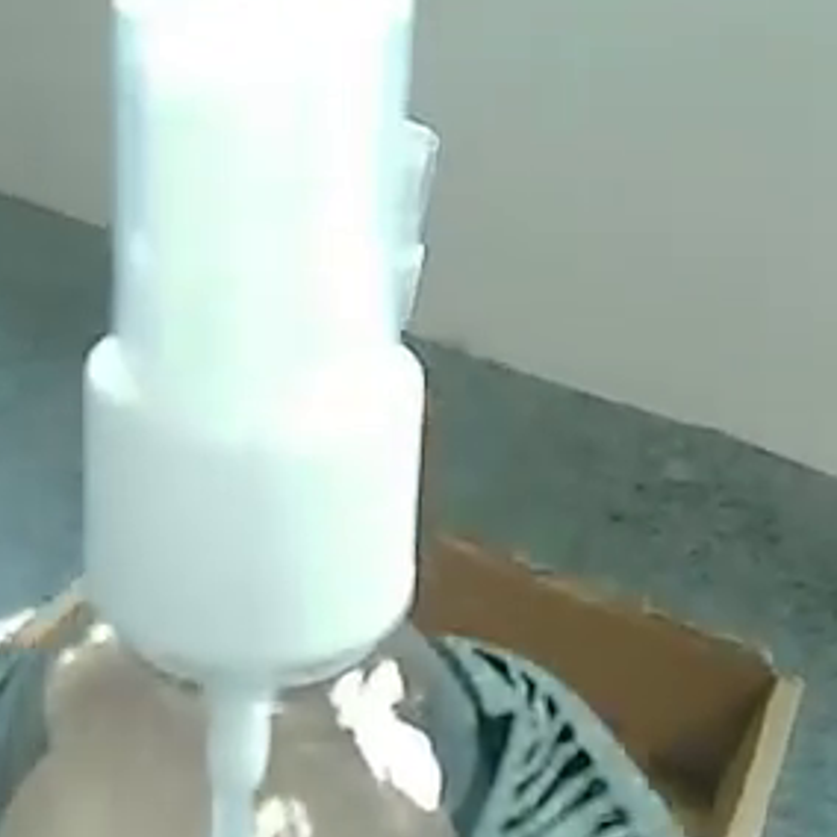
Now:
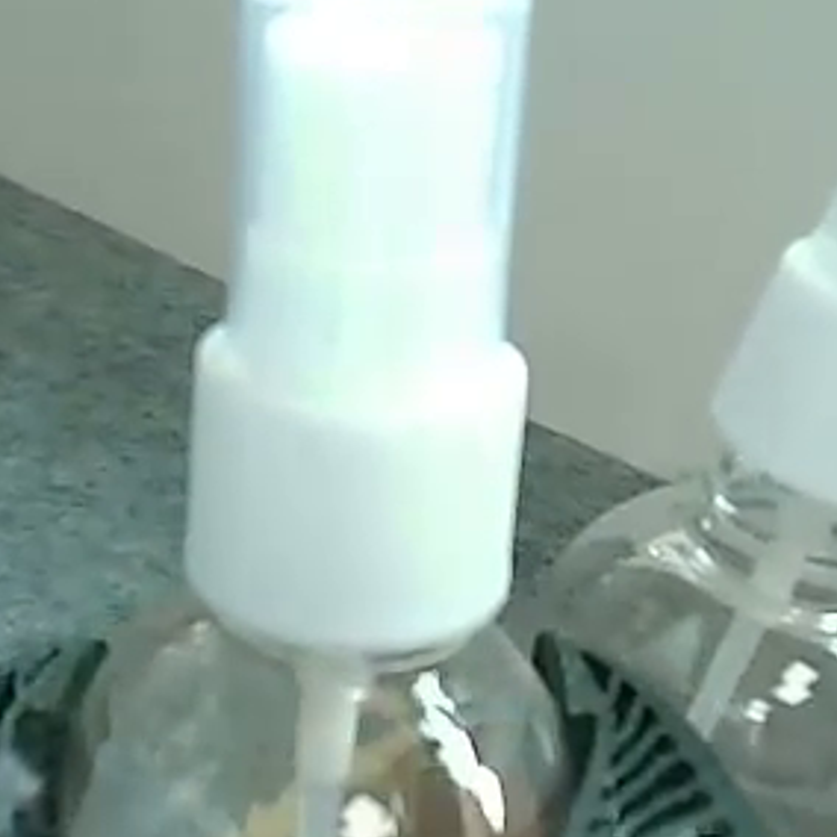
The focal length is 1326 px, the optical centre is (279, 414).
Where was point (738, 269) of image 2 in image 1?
[457, 201]
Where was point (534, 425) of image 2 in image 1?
hidden
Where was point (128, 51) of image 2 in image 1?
[42, 84]
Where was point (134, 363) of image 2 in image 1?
[75, 306]
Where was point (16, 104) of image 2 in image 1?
out of view
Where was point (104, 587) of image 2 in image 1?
[75, 444]
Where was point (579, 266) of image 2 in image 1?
hidden
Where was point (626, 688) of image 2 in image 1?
on the gripper
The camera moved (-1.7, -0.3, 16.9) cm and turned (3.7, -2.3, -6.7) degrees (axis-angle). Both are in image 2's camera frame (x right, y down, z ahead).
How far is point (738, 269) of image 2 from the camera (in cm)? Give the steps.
Match in image 1: (457, 201)
Lens distortion: small
Without the rotation = (457, 201) rotated by (-3.7, 2.3, 6.7) degrees = (529, 312)
Parallax in x = 529 − 738 = -209 px
Pixels from centre = 529 − 279 = 250 px
Depth = (focal length × move right − pixels from centre × move ahead) ÷ parallax = (1326 × (-1.7) − 250 × 16.9) ÷ (-209) = (-2254.2 − 4225) ÷ (-209) = -6479.2 ÷ (-209) = 31.0 cm
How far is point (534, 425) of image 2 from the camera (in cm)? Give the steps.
Match in image 1: hidden, so can't triangulate
Estimated depth ≈ 34.8 cm
